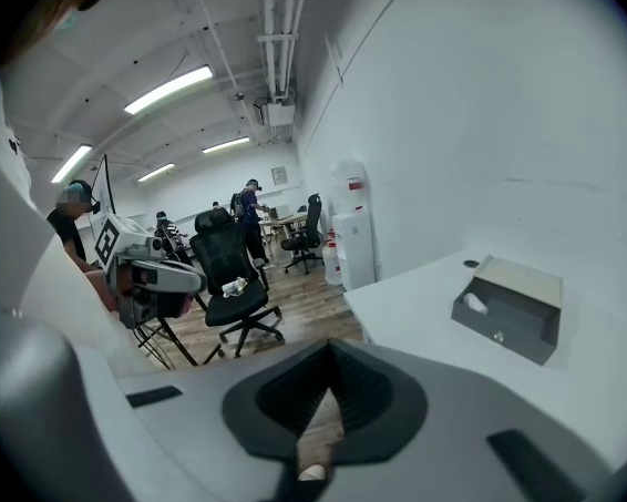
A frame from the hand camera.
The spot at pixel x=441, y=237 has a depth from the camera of 0.709 meters.
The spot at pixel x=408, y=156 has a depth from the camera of 0.792 meters.
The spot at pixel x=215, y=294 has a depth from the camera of 1.455 meters.
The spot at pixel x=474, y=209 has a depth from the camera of 0.492 meters.
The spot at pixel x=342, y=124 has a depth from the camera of 1.471 meters.
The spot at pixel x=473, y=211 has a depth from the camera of 0.498 meters.
